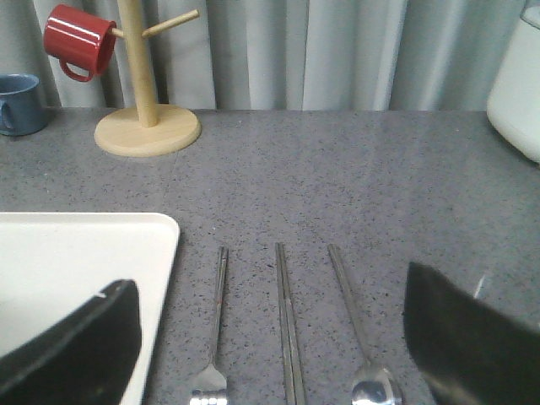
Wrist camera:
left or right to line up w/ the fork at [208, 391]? left
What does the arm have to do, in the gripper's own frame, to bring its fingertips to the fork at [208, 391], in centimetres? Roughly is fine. left 5 centimetres / down 17 centimetres / forward 13 centimetres
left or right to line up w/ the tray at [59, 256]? left
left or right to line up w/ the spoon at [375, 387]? right
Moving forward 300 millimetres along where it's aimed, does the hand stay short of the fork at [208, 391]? no
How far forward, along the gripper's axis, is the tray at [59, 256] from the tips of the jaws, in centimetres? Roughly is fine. approximately 26 centimetres
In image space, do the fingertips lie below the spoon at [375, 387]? no
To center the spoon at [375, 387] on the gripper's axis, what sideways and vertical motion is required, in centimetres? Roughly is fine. right 8 centimetres / down 17 centimetres
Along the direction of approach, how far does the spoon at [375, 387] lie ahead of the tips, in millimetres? approximately 140 millimetres
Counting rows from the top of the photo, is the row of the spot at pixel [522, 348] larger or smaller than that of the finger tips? larger
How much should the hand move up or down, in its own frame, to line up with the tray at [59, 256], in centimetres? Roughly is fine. down 13 centimetres
